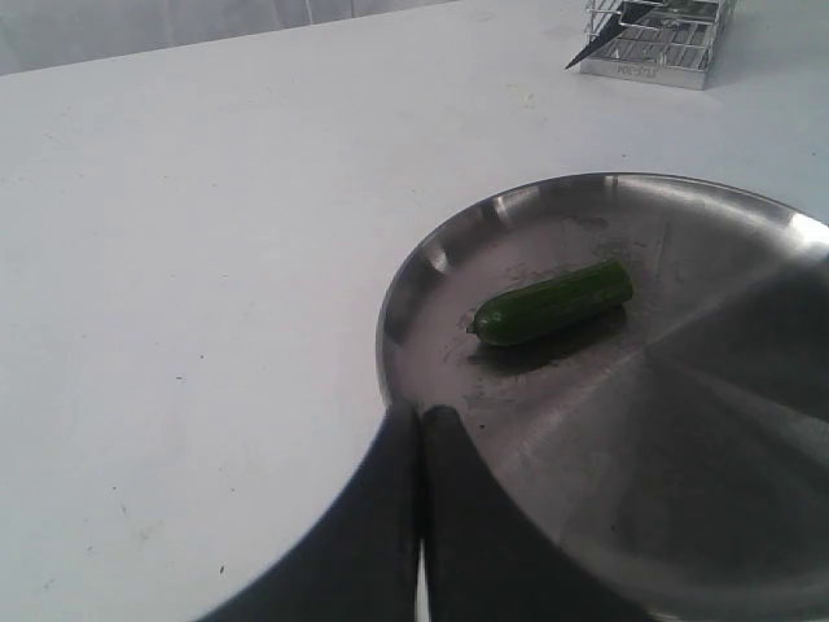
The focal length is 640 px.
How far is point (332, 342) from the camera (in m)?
0.326
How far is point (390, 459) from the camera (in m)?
0.093
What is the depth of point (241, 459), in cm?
28.0
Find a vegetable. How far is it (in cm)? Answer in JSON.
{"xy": [553, 301], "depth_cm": 30.6}
